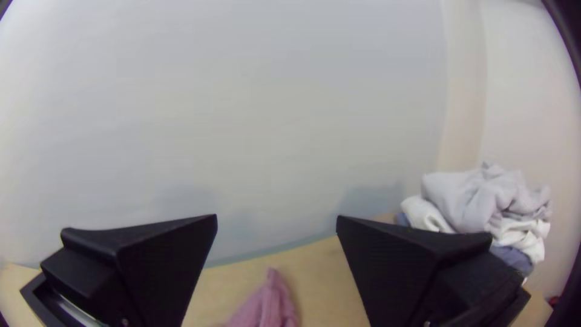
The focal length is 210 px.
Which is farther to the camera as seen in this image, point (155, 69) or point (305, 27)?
point (305, 27)

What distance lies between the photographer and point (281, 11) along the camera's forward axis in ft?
0.86

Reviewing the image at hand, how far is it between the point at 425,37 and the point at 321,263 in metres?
0.68

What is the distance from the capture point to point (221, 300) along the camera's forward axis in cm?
25.8

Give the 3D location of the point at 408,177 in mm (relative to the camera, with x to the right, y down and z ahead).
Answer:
(410, 30, 554)

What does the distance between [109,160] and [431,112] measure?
820 mm

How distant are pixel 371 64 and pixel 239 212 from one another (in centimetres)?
39.5

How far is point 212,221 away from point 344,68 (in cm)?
36.1

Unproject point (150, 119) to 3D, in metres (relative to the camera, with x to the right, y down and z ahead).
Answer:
(-0.175, -0.067, 0.251)

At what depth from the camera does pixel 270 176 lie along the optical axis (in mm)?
358

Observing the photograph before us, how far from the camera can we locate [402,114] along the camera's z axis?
45.5 centimetres

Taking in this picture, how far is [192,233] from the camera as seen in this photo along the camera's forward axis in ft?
0.26

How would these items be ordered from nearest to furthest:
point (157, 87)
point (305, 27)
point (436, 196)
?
1. point (436, 196)
2. point (157, 87)
3. point (305, 27)

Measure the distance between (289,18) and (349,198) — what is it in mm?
393

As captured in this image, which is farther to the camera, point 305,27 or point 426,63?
point 426,63

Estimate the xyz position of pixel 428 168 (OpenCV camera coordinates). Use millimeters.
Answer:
(557, 5, 613)

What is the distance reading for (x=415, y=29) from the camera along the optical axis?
15.26 inches

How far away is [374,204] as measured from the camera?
0.51 metres

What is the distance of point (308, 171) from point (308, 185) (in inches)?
1.18

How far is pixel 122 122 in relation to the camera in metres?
0.23

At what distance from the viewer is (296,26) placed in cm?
28.3

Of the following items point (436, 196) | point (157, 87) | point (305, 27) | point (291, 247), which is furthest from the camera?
point (291, 247)

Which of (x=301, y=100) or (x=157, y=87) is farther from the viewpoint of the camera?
(x=301, y=100)
